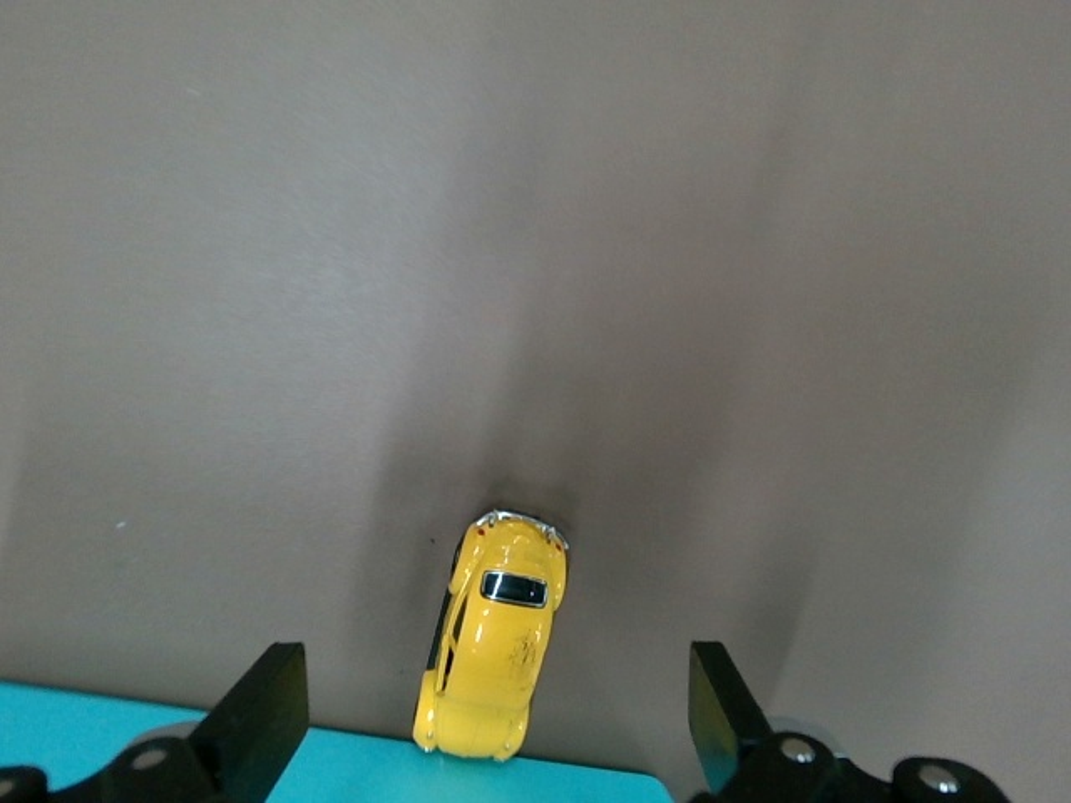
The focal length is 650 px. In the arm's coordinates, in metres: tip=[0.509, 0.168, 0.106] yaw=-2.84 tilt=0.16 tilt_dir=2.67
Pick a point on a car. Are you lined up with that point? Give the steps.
Car: at (492, 641)
Spot straight below the gripper: (487, 517)
Gap right in the image ≈ 0.001 m
Gap up in the image ≈ -0.042 m
Image right, in the arm's axes = (cos(yaw), sin(yaw)) = (cos(-2.84), sin(-2.84)) = (-0.955, -0.297)
Image up, in the arm's axes = (-sin(yaw), cos(yaw)) = (0.297, -0.955)
Move = gap right × image right + gap up × image up = 0.001 × (-0.955, -0.297) + (-0.042) × (0.297, -0.955) = (-0.013, 0.040) m
New position = tip + move = (0.509, 0.168) + (-0.013, 0.040) = (0.496, 0.208) m
Distance to move = √((-0.013)² + 0.040²) = 0.042 m
Lined up (within 0.02 m)? 0.042 ≥ 0.02, so no
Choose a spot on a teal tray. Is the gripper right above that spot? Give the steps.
Teal tray: at (101, 746)
Spot straight below the gripper: (487, 517)
Gap right in the image ≈ -0.144 m
Gap up in the image ≈ -0.072 m
Image right, in the arm's axes = (cos(yaw), sin(yaw)) = (cos(-2.84), sin(-2.84)) = (-0.955, -0.297)
Image up, in the arm's axes = (-sin(yaw), cos(yaw)) = (0.297, -0.955)
Move = gap right × image right + gap up × image up = -0.144 × (-0.955, -0.297) + (-0.072) × (0.297, -0.955) = (0.116, 0.112) m
New position = tip + move = (0.509, 0.168) + (0.116, 0.112) = (0.625, 0.280) m
Distance to move = √(0.116² + 0.112²) = 0.161 m
Lined up (within 0.02 m)? 0.161 ≥ 0.02, so no
